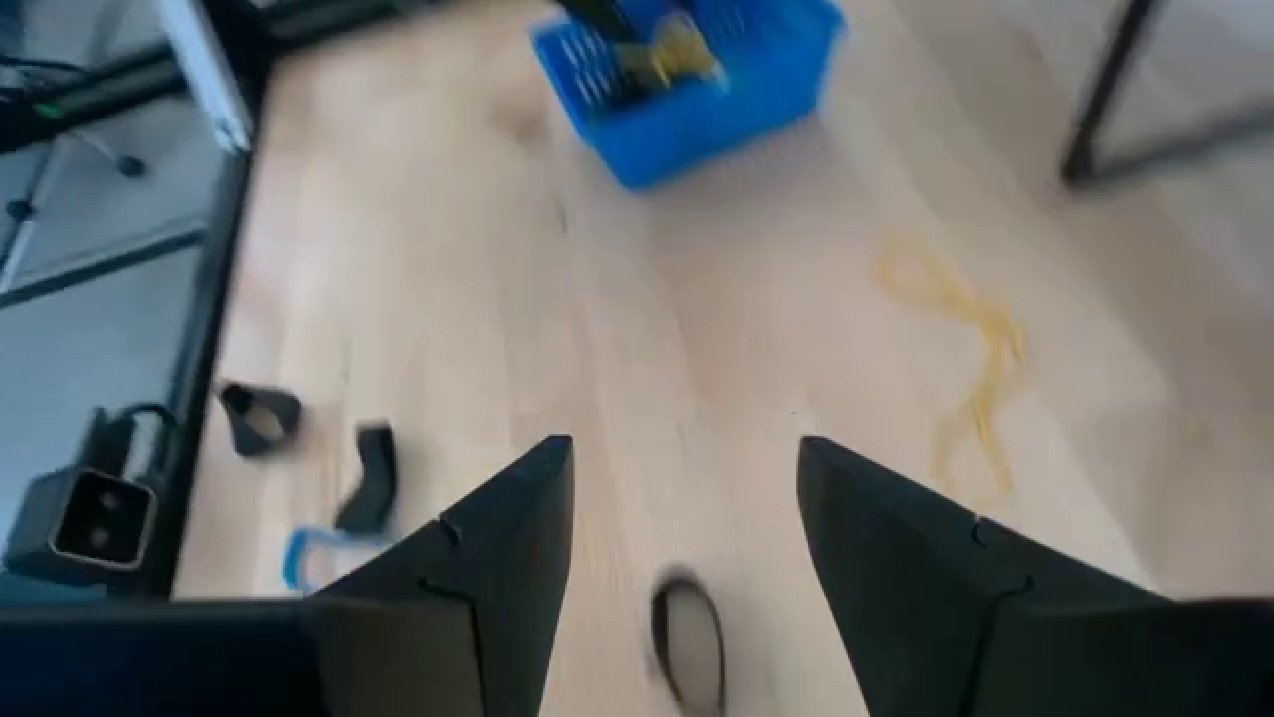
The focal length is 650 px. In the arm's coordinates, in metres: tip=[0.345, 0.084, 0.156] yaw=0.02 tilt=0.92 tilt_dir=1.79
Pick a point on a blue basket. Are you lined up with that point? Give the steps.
Blue basket: at (767, 62)
Where the gripper would land if lowered straight down: (776, 621)
Offset right in the image ≈ 0.027 m
Offset up in the image ≈ 0.260 m
Image right, in the arm's axes = (cos(yaw), sin(yaw)) = (cos(0.02), sin(0.02)) = (1.000, 0.020)
Image up, in the arm's axes = (-sin(yaw), cos(yaw)) = (-0.020, 1.000)
Move = offset right × image right + offset up × image up = 0.027 × (1.000, 0.020) + 0.260 × (-0.020, 1.000) = (0.022, 0.261) m
Target = tip + move = (0.345, 0.084) + (0.022, 0.261) = (0.367, 0.345) m
Length of the move = √(0.022² + 0.261²) = 0.262 m
Lined up (within 0.02 m)? 0.262 ≥ 0.02, so no
